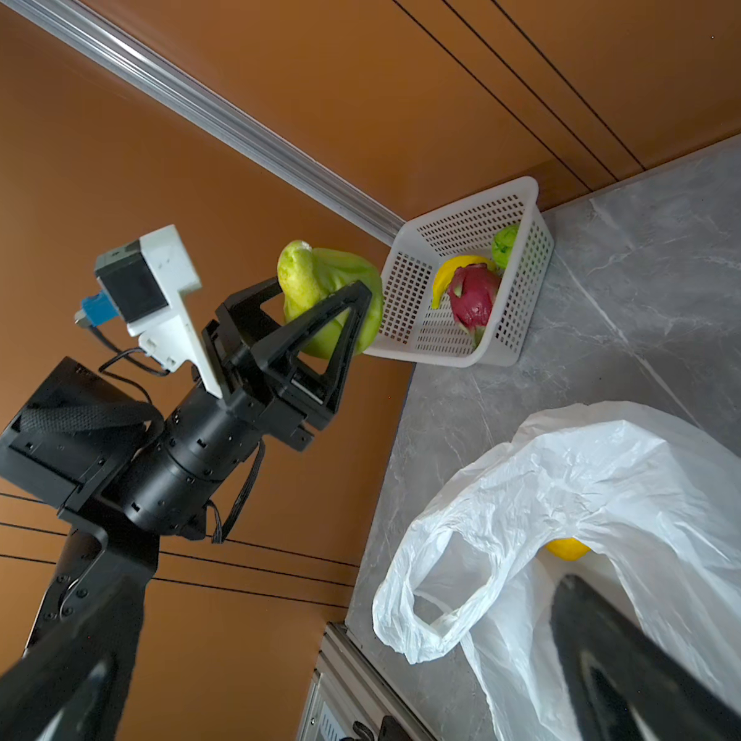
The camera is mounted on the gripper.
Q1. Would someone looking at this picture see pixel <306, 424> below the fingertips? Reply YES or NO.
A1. NO

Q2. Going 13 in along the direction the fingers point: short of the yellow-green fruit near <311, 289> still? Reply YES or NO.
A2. NO

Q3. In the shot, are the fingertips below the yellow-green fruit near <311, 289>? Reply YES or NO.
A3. YES

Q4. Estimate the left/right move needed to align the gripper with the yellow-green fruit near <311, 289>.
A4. 0.7 in to the left

